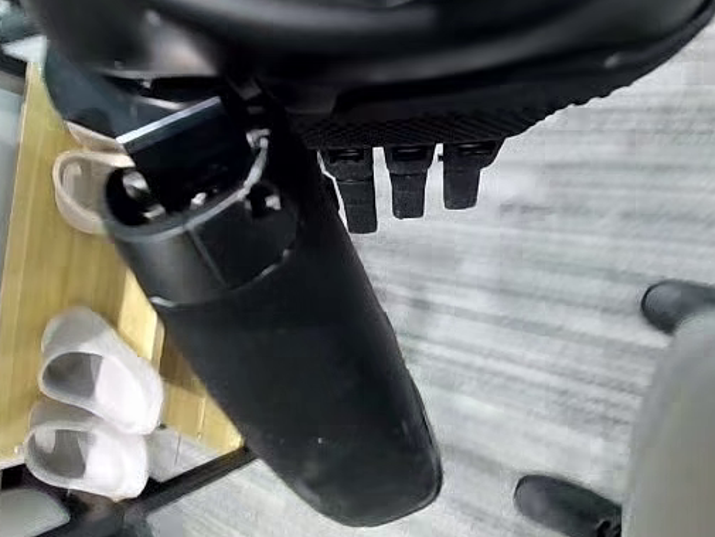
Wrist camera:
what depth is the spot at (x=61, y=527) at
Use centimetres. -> 47.3 cm
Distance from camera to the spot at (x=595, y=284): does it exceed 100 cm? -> no
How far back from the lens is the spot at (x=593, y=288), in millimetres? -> 554 mm
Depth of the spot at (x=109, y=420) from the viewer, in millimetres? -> 542 mm
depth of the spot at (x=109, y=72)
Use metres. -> 0.052 m
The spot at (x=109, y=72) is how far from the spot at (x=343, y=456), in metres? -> 0.077 m
